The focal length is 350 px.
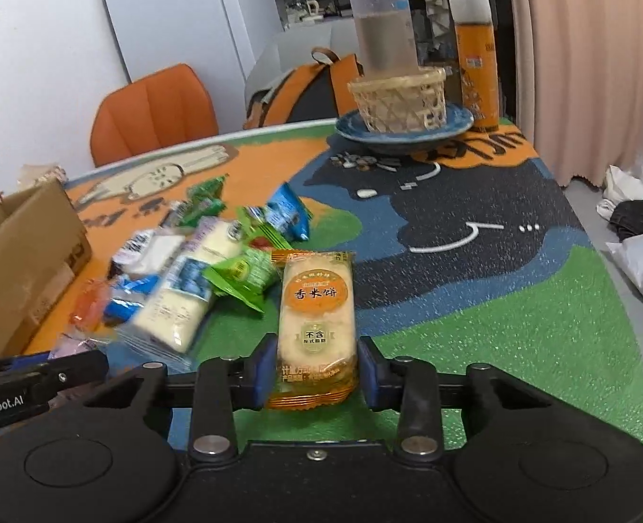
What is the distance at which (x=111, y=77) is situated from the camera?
104.8 centimetres

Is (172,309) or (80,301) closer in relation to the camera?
(172,309)

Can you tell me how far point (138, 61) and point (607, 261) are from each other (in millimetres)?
1963

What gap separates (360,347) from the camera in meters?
0.125

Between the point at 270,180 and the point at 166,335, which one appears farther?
the point at 270,180

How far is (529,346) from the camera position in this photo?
0.533ft

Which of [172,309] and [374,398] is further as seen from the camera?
[172,309]

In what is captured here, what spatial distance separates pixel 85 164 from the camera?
3.286ft

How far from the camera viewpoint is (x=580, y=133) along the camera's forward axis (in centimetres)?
125.2

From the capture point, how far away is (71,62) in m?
0.860

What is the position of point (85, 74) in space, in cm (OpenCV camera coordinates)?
(-84.4, -66.7, 93.0)

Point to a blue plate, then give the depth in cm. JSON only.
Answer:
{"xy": [403, 138], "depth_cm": 32.9}

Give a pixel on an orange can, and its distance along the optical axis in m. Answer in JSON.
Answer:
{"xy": [475, 58], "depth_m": 0.331}

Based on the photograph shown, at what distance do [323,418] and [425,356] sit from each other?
2.42 inches

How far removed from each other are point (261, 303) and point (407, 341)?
0.310 ft

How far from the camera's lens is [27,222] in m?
0.249

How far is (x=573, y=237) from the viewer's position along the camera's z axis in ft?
0.708

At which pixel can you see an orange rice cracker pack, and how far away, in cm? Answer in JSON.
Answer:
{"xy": [317, 315], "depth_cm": 14.5}

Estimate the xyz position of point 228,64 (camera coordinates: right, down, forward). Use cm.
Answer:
(-31.5, -66.9, 104.6)

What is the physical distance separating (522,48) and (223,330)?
1.565 m
